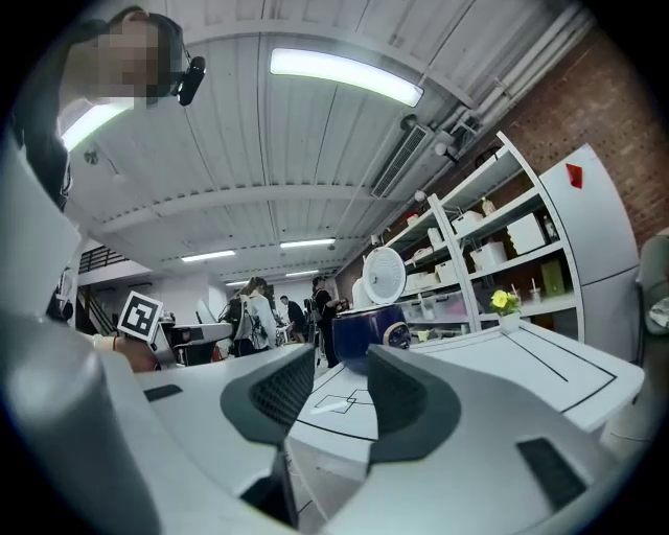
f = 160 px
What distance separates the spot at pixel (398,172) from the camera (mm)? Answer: Its depth is about 1863 millimetres.
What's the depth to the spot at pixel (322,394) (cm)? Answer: The depth is 39.2 centimetres.
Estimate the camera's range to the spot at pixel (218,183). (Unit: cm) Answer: Depth: 165.9 centimetres.
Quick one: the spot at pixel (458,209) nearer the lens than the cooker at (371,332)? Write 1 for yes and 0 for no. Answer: 0
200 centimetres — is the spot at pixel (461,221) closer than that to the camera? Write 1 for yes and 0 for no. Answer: 1
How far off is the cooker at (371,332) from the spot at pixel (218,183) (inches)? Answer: ~97.9 inches
